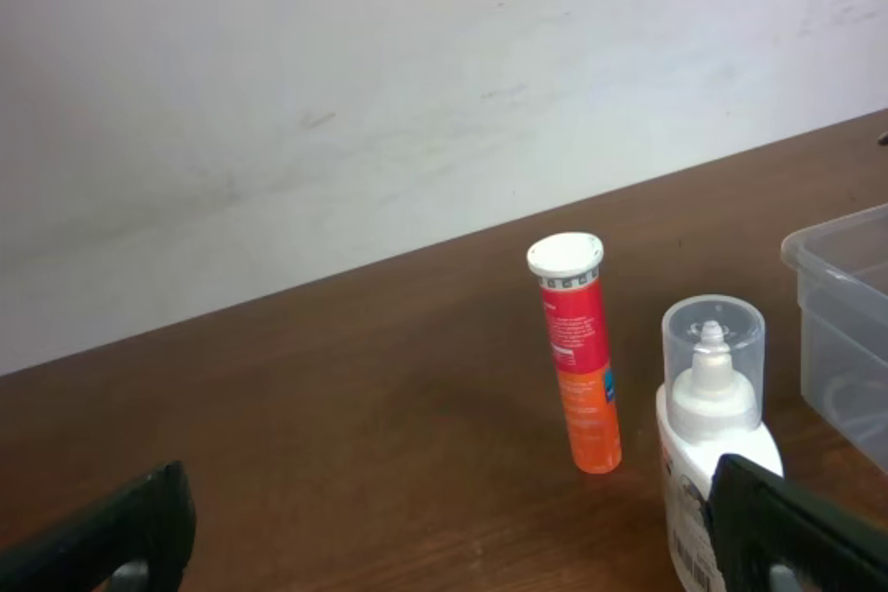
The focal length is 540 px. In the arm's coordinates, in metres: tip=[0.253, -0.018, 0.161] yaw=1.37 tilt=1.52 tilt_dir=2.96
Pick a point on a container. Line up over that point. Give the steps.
Container: pixel (887, 262)
Where the gripper would land: below the picture
Offset right in the picture ≈ 0.213 m
Offset up in the picture ≈ 0.192 m
Picture right, in the arm's axes = (cos(yaw), sin(yaw)) = (cos(1.37), sin(1.37)) = (0.199, 0.980)
Picture up, in the arm's axes = (-sin(yaw), cos(yaw)) = (-0.980, 0.199)
Move = offset right × picture right + offset up × picture up = 0.213 × (0.199, 0.980) + 0.192 × (-0.980, 0.199) = (-0.146, 0.247) m
New position = tip + move = (0.253, -0.018) + (-0.146, 0.247) = (0.107, 0.229) m
Length of the move = √((-0.146)² + 0.247²) = 0.287 m
Lined up before moving (within 0.02 m)? 0.287 ≥ 0.02, so no
